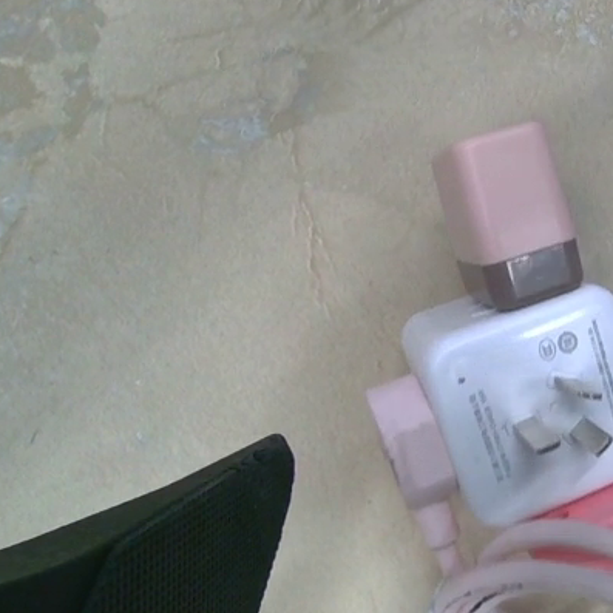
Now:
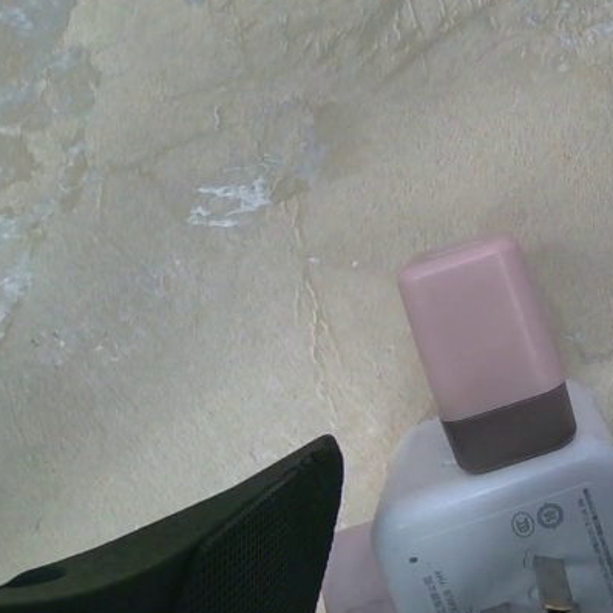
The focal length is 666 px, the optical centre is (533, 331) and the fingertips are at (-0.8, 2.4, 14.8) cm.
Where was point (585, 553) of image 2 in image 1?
[593, 374]
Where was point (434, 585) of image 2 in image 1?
[477, 403]
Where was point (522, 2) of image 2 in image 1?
out of view
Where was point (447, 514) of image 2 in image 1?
[487, 342]
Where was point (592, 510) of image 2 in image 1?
[598, 337]
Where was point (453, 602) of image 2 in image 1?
[491, 417]
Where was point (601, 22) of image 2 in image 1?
out of view
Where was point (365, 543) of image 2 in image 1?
[410, 381]
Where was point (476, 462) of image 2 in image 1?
[507, 300]
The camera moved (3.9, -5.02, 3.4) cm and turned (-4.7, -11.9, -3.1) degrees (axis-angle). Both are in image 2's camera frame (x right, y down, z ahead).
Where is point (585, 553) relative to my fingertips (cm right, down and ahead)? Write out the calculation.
Same point in image 1: (593, 374)
Lens distortion: small
Corrected for the turn = (593, 374) rotated by (4.7, 11.9, 3.1) degrees = (736, 327)
Disparity in y = 327 - 553 = -226 px
Pixels from centre = 327 - 331 = -4 px
Depth = (focal length × move down - pixels from centre × move ahead) / disparity = (666 × (-5.02) - (-4) × 3.4) / (-226) = (-3343.32 - (-13.6)) / (-226) = -3329.72 / (-226) = 14.7 cm
Right of the camera = (x - centre x) × depth / focal length = (585 - 533) × 14.7 / 666 = 1.1 cm
Down from the camera = (y - centre y) × depth / focal length = (553 - 331) × 14.7 / 666 = 4.9 cm
From the fingertips = (right, down, depth) - fingertips = (1.1, 4.9, 14.7) - (-0.8, 2.4, 14.8) = (1.9, 2.5, -0.1) cm
Between the fingers? maybe
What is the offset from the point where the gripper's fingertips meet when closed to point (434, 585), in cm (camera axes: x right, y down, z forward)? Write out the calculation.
Same point in image 1: (477, 403)
Lens distortion: small
Corrected for the turn = (477, 403) rotated by (4.7, 11.9, 3.1) degrees = (613, 349)
Disparity in y = 349 - 585 = -236 px
Pixels from centre = 349 - 331 = 18 px
Depth = (focal length × move down - pixels from centre × move ahead) / disparity = (666 × (-5.02) - 18 × 3.4) / (-236) = (-3343.32 - 61.2) / (-236) = -3404.52 / (-236) = 14.4 cm
Right of the camera = (x - centre x) × depth / focal length = (434 - 533) × 14.4 / 666 = -2.1 cm
Down from the camera = (y - centre y) × depth / focal length = (585 - 331) × 14.4 / 666 = 5.5 cm
From the fingertips = (right, down, depth) - fingertips = (-2.1, 5.5, 14.4) - (-0.8, 2.4, 14.8) = (-1.3, 3.1, -0.4) cm
Between the fingers? maybe
